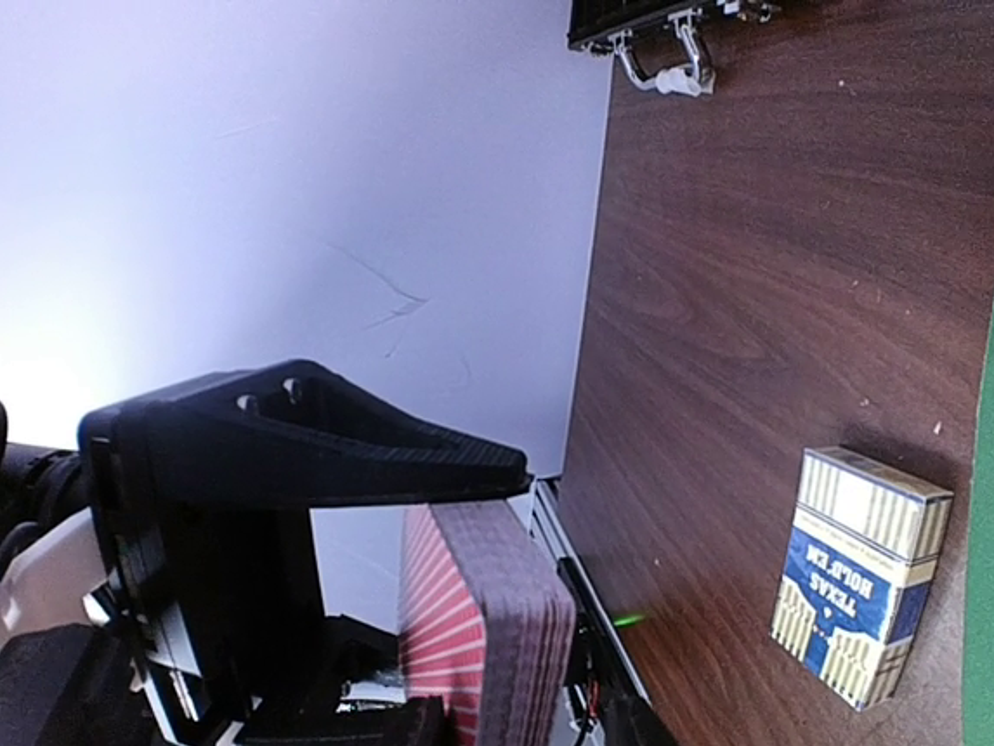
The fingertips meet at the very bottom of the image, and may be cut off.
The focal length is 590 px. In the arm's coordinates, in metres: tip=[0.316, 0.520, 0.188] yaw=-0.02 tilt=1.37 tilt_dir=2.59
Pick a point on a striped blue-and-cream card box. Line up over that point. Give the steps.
Striped blue-and-cream card box: at (869, 521)
Spot straight below the gripper: (528, 727)
Offset right in the picture ≈ -0.062 m, ignoring height (the point only appears right of the landing spot because of the viewpoint)
Offset up in the picture ≈ 0.023 m
Picture right, in the arm's axes = (cos(yaw), sin(yaw)) = (cos(-0.02), sin(-0.02)) = (1.000, -0.020)
Picture up, in the arm's axes = (-sin(yaw), cos(yaw)) = (0.020, 1.000)
Move = offset right × picture right + offset up × picture up = -0.062 × (1.000, -0.020) + 0.023 × (0.020, 1.000) = (-0.062, 0.024) m
Goal = tip + move = (0.316, 0.520) + (-0.062, 0.024) = (0.254, 0.544) m
Distance to move = √((-0.062)² + 0.024²) = 0.066 m
Lined up already (within 0.02 m)? 0.066 ≥ 0.02, so no
